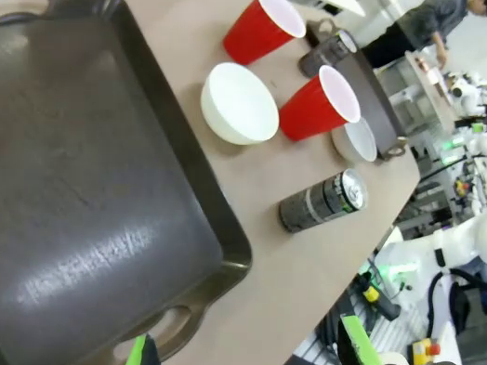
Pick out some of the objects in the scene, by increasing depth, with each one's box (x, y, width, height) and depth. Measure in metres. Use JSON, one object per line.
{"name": "black beverage can", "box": [279, 169, 89, 64], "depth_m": 0.372}
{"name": "white bowl", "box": [201, 62, 78, 83], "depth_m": 0.398}
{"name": "red plastic cup", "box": [280, 65, 81, 76], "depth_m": 0.444}
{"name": "black beverage can", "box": [298, 30, 60, 48], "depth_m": 0.592}
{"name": "white bowl", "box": [331, 119, 46, 44], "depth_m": 0.601}
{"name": "dark brown tray", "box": [306, 19, 100, 140], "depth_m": 0.875}

